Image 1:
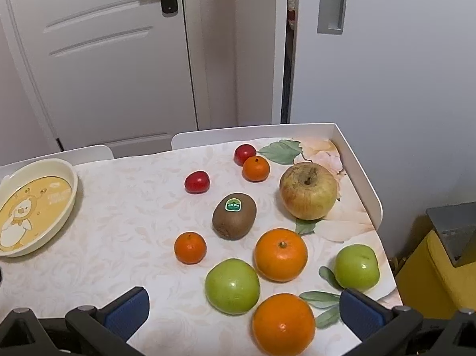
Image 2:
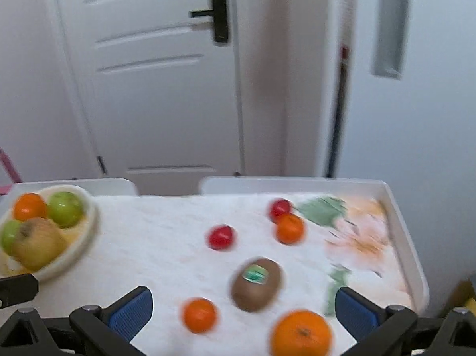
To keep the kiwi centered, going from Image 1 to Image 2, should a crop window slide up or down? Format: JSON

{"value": "down"}

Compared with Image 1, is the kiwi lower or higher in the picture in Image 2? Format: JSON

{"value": "lower"}

